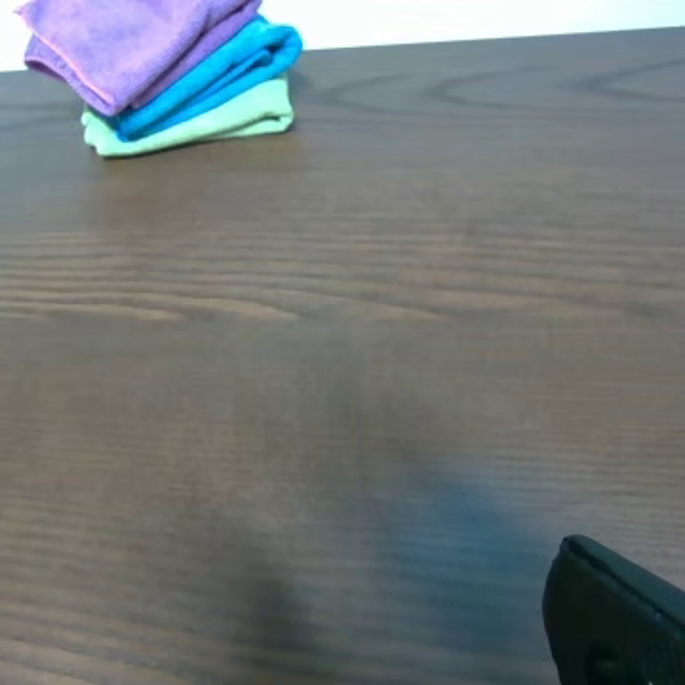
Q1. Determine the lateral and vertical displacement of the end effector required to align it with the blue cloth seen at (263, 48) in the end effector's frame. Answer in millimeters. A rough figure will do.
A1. In the end effector's frame, pointing the fingers straight at the blue cloth seen at (263, 48) calls for a shift of 4 millimeters right and 68 millimeters up.

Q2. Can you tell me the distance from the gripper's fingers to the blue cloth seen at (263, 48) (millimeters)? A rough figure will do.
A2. The blue cloth seen at (263, 48) is 425 millimeters away.

